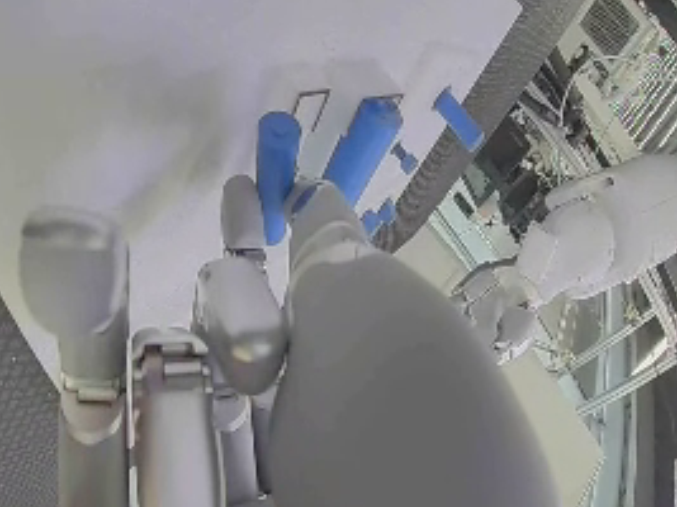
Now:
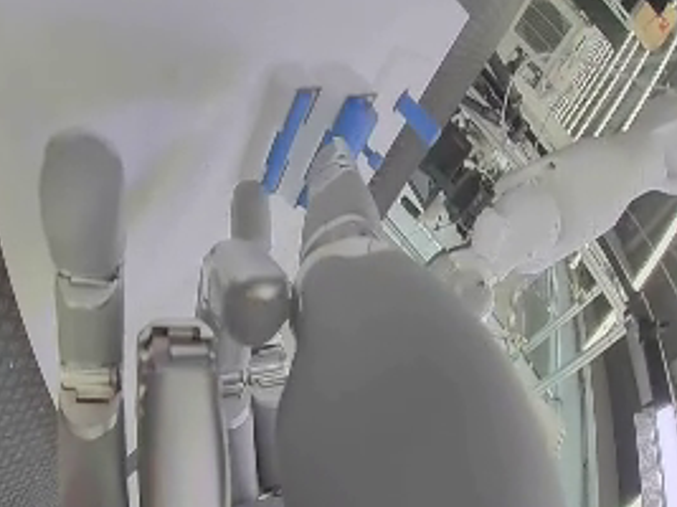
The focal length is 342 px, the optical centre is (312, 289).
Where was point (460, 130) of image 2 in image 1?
[518, 126]
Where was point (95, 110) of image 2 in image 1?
[62, 134]
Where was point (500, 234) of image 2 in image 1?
[548, 254]
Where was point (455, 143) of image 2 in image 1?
[512, 139]
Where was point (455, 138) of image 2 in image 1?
[512, 134]
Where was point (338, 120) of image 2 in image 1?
[353, 125]
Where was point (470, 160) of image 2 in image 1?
[527, 161]
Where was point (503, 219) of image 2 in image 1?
[552, 238]
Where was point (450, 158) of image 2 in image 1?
[507, 155]
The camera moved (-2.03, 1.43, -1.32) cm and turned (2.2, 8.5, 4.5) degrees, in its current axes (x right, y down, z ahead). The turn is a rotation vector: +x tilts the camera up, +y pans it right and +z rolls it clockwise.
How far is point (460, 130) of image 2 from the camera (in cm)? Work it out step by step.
Match in image 1: (518, 126)
Lens distortion: too large to triangulate
Depth ≈ 170.3 cm
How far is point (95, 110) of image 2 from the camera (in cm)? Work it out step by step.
Match in image 1: (62, 134)
Lens distortion: too large to triangulate
Depth ≈ 7.7 cm
